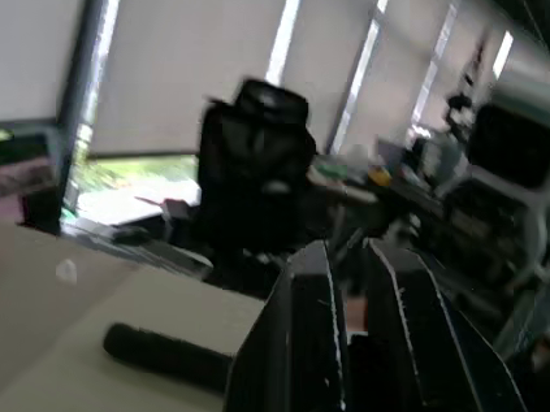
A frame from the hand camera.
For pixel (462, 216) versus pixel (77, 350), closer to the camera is pixel (462, 216).
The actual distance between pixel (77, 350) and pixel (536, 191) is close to 44cm.
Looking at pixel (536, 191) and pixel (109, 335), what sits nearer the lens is pixel (536, 191).
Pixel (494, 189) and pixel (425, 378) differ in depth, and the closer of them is pixel (425, 378).
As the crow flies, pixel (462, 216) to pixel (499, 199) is 2cm.
